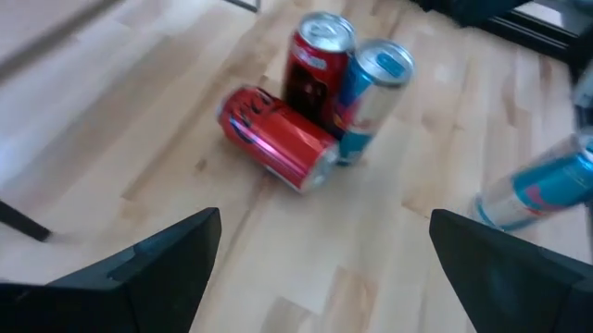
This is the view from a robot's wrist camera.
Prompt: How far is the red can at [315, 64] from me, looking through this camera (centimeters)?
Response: approx. 26.4 cm

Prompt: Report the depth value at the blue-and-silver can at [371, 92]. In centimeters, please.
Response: approx. 24.8 cm

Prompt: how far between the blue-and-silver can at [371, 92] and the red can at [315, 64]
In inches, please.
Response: approx. 2.2 in

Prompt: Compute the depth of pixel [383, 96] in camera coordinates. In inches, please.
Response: approx. 9.8 in

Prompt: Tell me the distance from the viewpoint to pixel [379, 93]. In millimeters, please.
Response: approx. 246 mm

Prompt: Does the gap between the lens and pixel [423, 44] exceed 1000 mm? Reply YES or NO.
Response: NO

